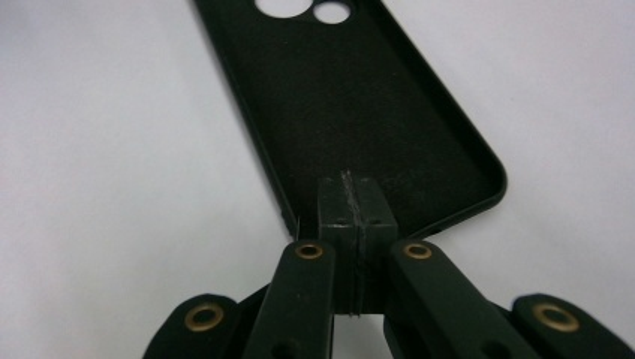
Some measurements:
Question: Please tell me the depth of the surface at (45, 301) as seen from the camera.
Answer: 10.1cm

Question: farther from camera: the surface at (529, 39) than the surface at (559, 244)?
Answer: yes

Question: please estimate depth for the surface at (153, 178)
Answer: 11.9cm

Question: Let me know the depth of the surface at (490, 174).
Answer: 12.3cm

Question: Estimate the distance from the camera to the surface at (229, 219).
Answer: 11.3cm

